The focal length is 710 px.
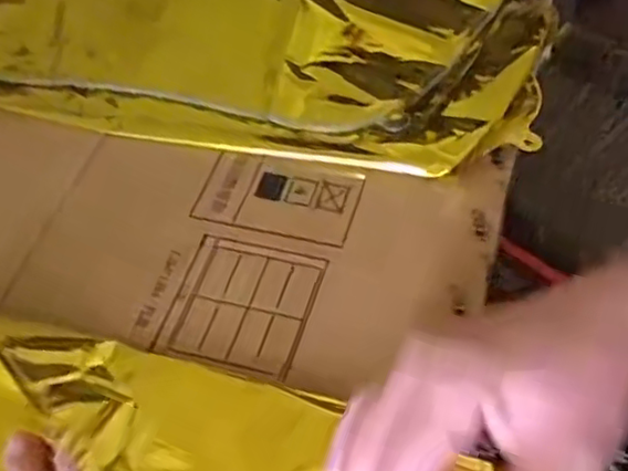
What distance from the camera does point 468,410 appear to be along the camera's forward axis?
21.8 centimetres

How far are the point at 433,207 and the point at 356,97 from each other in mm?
96

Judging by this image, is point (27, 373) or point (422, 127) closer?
point (27, 373)

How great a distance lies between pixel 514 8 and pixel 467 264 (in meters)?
0.22

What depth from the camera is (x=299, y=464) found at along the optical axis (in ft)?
0.98

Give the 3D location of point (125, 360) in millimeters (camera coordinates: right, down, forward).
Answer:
(-91, 61, 352)

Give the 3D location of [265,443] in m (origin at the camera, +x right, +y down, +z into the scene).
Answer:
(-0.021, 0.092, 0.308)

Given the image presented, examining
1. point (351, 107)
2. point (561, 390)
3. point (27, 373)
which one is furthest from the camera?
point (351, 107)

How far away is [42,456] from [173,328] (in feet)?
0.27

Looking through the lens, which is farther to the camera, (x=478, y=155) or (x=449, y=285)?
(x=478, y=155)

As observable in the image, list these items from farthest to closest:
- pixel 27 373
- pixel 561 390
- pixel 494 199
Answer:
pixel 494 199, pixel 27 373, pixel 561 390

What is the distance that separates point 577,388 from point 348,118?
0.834 ft

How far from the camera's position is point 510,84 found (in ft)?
1.39

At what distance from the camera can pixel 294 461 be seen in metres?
0.30

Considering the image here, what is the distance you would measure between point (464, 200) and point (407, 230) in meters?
0.04

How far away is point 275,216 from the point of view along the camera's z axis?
0.41 m

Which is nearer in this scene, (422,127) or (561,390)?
(561,390)

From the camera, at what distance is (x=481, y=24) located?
1.551 ft

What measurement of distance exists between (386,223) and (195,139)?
131 mm

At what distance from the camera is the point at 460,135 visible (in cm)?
41.2

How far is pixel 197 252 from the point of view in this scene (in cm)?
39.8

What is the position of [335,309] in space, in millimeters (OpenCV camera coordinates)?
(12, 38, 363)

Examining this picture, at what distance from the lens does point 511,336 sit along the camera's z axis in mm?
235
